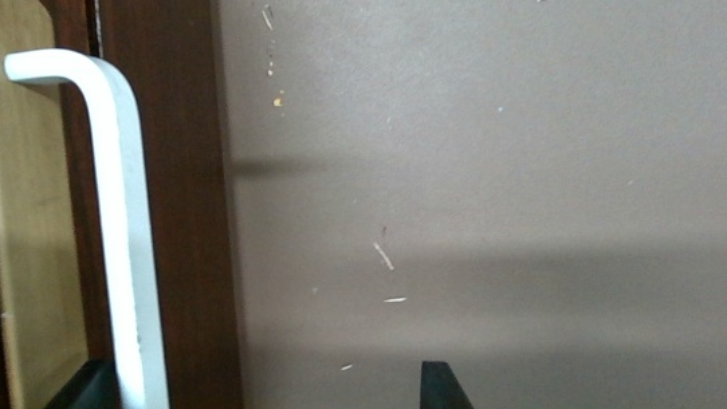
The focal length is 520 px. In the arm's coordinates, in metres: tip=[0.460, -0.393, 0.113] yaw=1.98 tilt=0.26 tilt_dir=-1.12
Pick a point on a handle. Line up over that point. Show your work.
Handle: at (112, 105)
Spot straight below the gripper: (337, 274)
Error right in the picture ≈ -0.030 m
Error up in the picture ≈ 0.084 m
Picture right, in the arm's axes = (cos(yaw), sin(yaw)) = (cos(1.98), sin(1.98)) = (-0.398, 0.917)
Picture up, in the arm's axes = (-sin(yaw), cos(yaw)) = (-0.917, -0.398)
Move = error right × picture right + error up × picture up = -0.030 × (-0.398, 0.917) + 0.084 × (-0.917, -0.398) = (-0.065, -0.061) m
Target = tip + move = (0.460, -0.393) + (-0.065, -0.061) = (0.395, -0.454) m
Length of the move = √((-0.065)² + (-0.061)²) = 0.089 m
Lined up before the move (within 0.02 m)? 0.089 ≥ 0.02, so no
